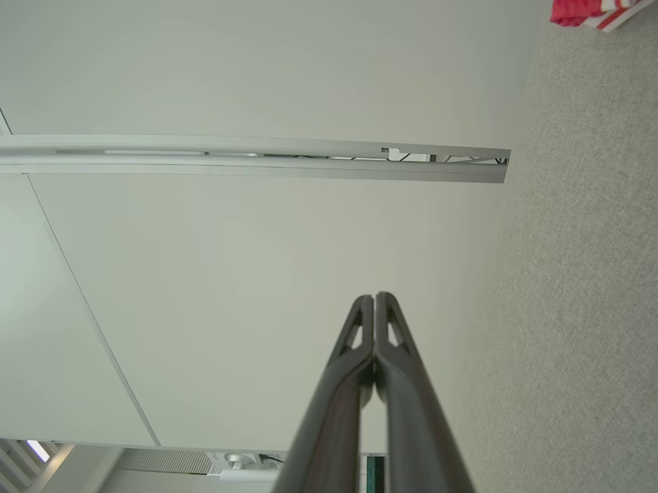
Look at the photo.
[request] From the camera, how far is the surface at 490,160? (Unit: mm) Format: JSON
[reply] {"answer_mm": 685}
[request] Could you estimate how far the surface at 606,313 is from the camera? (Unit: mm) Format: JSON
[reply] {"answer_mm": 178}
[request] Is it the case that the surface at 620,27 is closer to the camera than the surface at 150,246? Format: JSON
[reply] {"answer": true}
